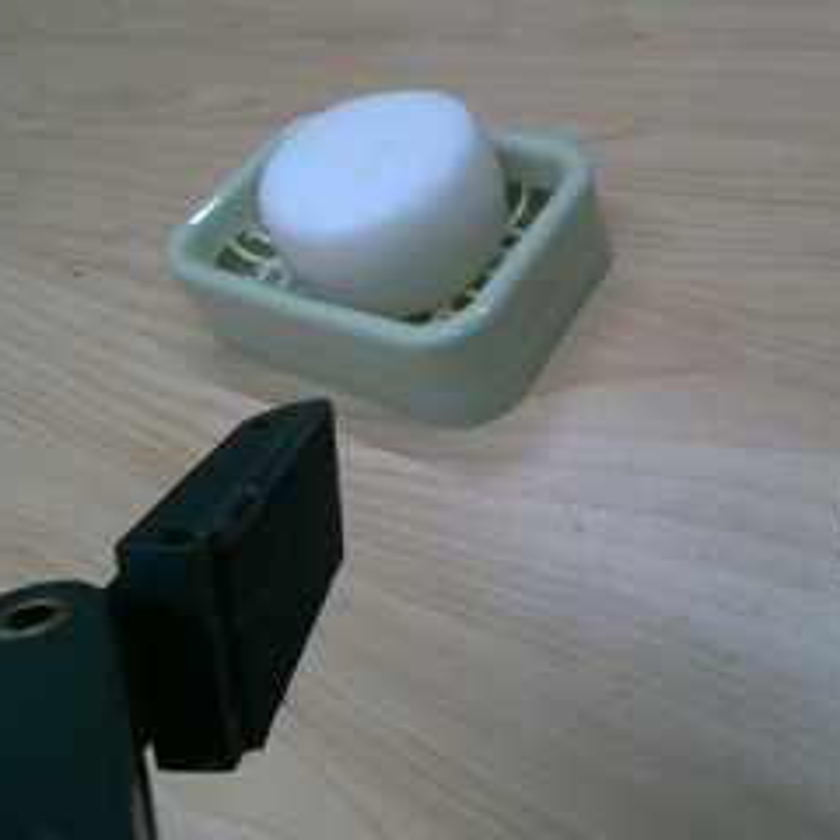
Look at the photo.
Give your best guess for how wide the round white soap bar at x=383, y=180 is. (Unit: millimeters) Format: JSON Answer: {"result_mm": 61}
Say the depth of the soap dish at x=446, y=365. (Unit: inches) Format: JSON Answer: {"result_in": 7.4}
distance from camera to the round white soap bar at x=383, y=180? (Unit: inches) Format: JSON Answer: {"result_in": 7.5}
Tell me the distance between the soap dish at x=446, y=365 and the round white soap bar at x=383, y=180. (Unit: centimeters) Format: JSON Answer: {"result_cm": 5.0}
